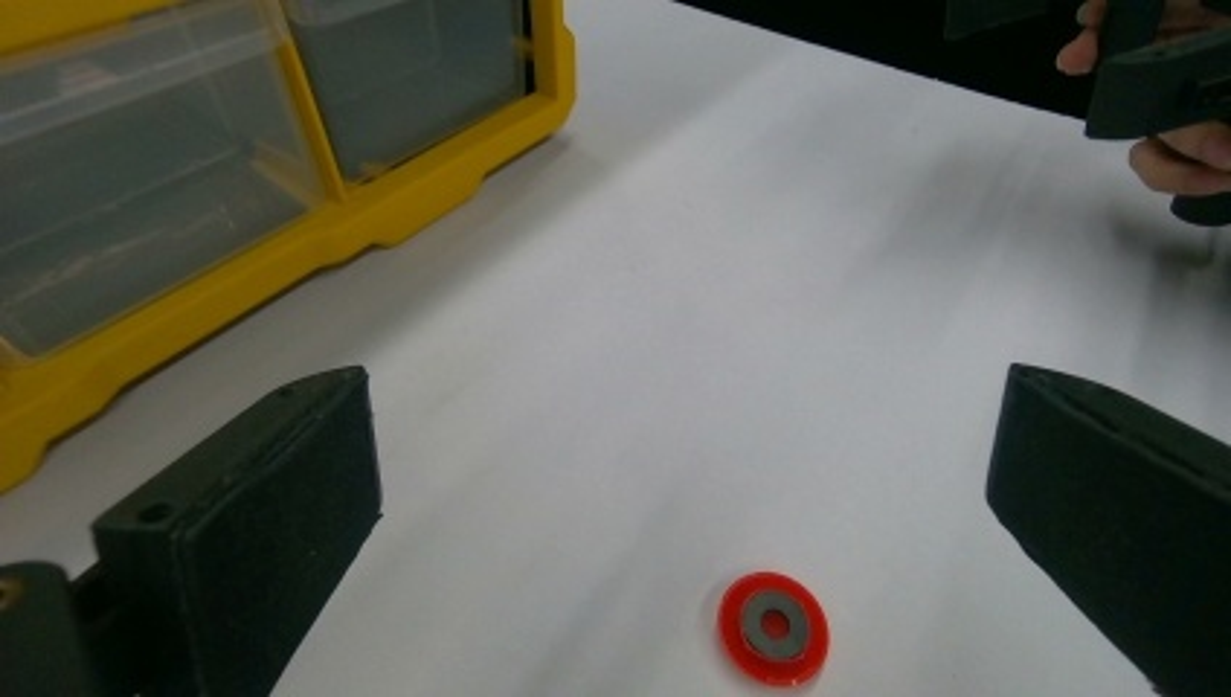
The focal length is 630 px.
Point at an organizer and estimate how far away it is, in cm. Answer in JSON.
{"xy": [245, 137], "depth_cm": 21.3}
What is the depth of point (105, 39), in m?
0.164
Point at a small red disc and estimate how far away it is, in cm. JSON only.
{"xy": [770, 617], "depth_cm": 16.8}
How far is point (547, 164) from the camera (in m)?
0.318
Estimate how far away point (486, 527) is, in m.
0.188
